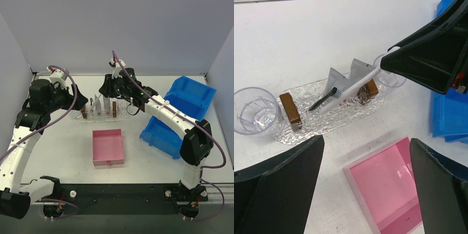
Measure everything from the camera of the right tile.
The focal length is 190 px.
fingertip distance (the toothbrush at pixel (349, 90)):
5.3 inches.
